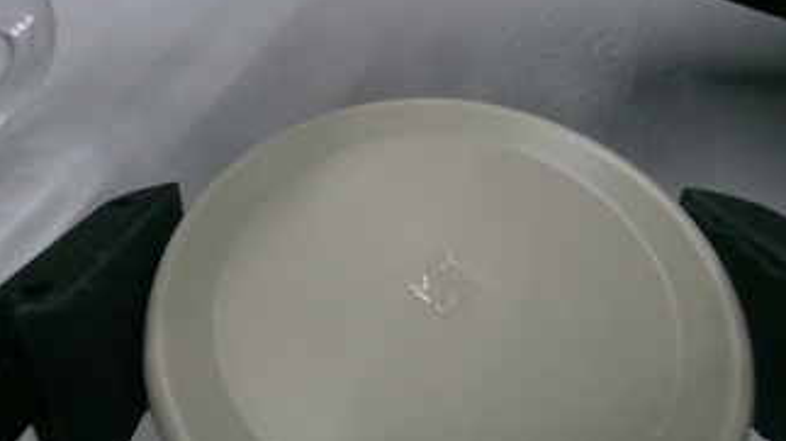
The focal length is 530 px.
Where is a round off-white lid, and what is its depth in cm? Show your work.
Pixel: (448, 369)
Edges: (149, 326), (743, 326)
Apparent size = 743 − 149 = 594 px
Physical size ≈ 7.8 cm
Distance from the camera = focal length × physical size / apparent size = 530 × 7.8 / 594 = 7.0 cm
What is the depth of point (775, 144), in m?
0.196
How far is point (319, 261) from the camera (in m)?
0.075
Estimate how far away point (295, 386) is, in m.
0.066
